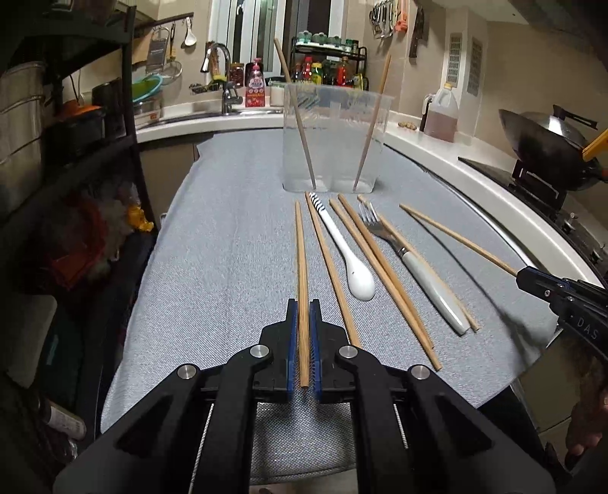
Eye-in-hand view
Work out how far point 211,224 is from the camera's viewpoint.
252 mm

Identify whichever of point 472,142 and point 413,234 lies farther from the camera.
point 472,142

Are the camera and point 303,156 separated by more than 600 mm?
no

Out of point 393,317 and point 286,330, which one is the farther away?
point 393,317

